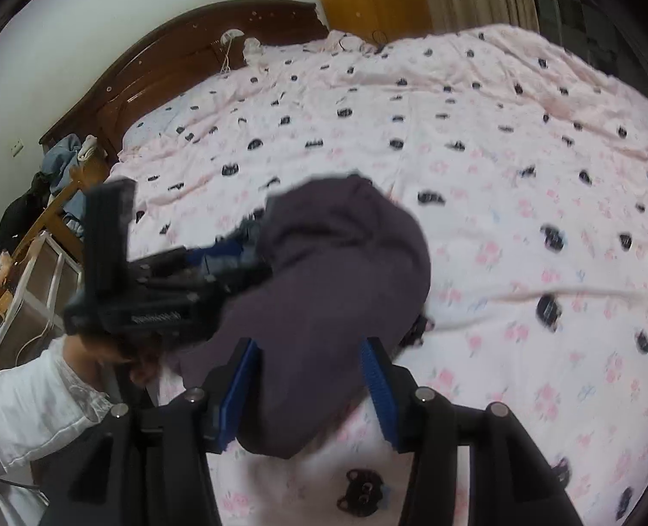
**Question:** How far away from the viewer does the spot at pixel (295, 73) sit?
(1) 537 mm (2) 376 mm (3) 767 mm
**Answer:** 3

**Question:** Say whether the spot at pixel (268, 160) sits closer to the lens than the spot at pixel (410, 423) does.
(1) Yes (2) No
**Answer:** 2

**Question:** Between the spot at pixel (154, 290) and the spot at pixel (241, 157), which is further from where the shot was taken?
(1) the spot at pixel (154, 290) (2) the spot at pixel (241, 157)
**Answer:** 2

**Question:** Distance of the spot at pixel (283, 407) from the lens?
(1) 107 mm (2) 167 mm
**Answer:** 1

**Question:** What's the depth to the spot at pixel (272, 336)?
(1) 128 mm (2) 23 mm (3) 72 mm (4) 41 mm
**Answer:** 1

